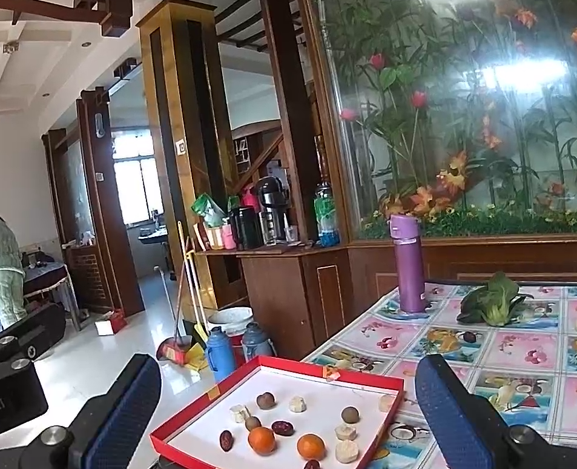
what is the distance from camera to the purple bottle at column 408, row 265 minus the distance to the red tray at column 194, row 443
In m, please. No need to be exact.

0.4 m.

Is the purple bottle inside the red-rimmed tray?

No, the purple bottle is standing on the patterned tablecloth.

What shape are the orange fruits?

The orange fruits are round.

Give me the range from the camera to the surface at column 554, row 245. In m, please. No need to be exact.

1.2 m.

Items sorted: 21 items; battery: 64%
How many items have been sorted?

21 items

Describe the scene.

A room with a shiny floor and dark wooden pillars has a table covered in a colorful patterned cloth, with a purple bottle and a leafy green vegetable on it. In front is a white tray with a red rim holding orange fruits and other small brown and pale items. Behind are a wooden cabinet with assorted items on top, cleaning tools, and a large glass panel with flowers and plants.

